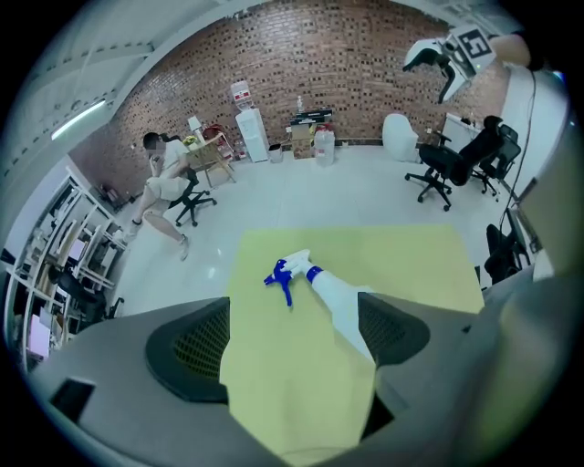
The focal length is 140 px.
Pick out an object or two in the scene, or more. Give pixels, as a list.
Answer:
- spray bottle (328, 290)
- seated person (164, 181)

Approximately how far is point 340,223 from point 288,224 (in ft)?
1.481

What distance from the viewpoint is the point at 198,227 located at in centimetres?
133.1

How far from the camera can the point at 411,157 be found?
156.9cm

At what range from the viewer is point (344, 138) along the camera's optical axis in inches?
78.40

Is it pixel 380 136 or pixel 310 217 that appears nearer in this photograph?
pixel 310 217

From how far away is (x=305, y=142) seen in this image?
72.19 inches

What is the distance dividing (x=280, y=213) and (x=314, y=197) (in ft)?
1.239

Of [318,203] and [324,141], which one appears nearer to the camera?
[318,203]

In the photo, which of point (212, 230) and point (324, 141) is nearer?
point (212, 230)

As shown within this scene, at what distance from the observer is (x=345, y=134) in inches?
77.43

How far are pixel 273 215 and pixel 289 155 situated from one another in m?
1.135

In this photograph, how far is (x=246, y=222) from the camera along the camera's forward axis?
1.280 metres

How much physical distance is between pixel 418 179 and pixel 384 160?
1.840ft

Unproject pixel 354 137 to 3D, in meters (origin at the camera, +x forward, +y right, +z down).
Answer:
(1.963, 1.021, -1.590)

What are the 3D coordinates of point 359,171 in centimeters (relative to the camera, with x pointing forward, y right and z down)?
(150.9, 78.8, -73.0)

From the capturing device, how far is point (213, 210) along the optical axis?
1.441m

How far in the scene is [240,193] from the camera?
1.527 meters
